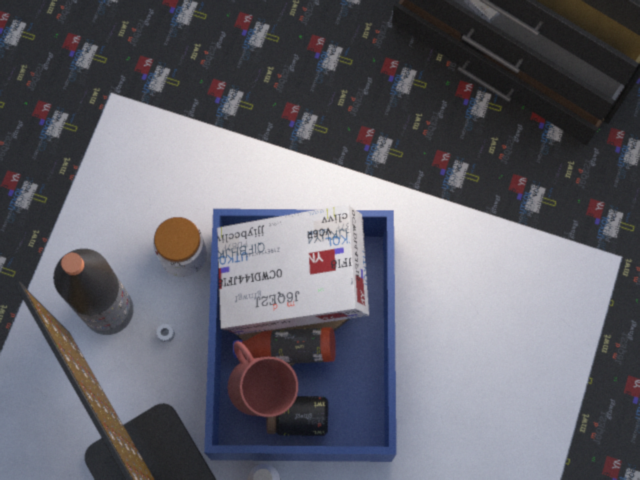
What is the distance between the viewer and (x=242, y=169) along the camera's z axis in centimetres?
206.8

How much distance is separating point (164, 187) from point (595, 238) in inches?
53.11

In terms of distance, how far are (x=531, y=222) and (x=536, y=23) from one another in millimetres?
541

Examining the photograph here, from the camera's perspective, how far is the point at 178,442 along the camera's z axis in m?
1.922

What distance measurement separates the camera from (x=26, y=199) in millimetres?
3001

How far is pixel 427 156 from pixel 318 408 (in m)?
1.289

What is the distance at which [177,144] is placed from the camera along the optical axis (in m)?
2.081

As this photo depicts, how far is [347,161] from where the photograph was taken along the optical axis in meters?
3.034

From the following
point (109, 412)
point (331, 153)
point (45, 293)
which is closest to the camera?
point (109, 412)

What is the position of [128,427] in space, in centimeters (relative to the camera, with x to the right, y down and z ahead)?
(-31.8, 31.2, 192.9)

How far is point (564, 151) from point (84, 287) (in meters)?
1.671

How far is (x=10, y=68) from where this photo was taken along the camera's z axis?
3105mm

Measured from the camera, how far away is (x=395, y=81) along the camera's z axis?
3.099m

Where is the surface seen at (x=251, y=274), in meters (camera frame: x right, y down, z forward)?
(-0.110, 0.055, 1.866)

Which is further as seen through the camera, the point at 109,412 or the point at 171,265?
the point at 171,265

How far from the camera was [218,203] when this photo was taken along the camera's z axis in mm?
2050

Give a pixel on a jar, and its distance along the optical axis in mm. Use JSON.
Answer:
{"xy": [302, 418], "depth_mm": 1878}

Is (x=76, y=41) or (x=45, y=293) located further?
(x=76, y=41)
